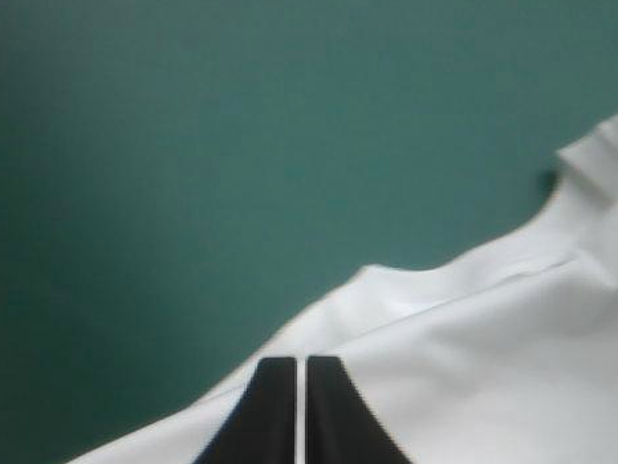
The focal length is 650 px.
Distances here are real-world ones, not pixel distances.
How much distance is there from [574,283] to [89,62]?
26.7 cm

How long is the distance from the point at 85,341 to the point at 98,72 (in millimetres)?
142

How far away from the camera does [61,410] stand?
297mm

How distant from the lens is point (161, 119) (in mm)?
340

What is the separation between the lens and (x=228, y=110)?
13.50 inches

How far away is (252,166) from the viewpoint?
33.5cm

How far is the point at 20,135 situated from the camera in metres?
0.336

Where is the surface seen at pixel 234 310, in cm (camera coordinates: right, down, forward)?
(-3.6, 3.8, 31.3)

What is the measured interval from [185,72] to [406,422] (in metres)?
0.210

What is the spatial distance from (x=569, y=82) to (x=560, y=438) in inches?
7.20

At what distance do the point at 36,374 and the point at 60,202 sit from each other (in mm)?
84

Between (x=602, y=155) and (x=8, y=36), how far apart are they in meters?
0.316

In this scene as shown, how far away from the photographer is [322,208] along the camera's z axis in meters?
0.329

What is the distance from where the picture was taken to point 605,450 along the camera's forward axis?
29.8cm

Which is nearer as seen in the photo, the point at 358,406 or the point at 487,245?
the point at 358,406

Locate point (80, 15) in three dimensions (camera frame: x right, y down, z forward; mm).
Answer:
(-124, -118, 357)

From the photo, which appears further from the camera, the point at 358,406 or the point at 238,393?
the point at 238,393

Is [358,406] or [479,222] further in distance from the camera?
[479,222]

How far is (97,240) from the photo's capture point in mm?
321

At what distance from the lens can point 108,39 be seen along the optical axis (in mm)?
353

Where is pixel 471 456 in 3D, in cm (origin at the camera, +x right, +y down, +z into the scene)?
(7.2, 10.1, 29.6)
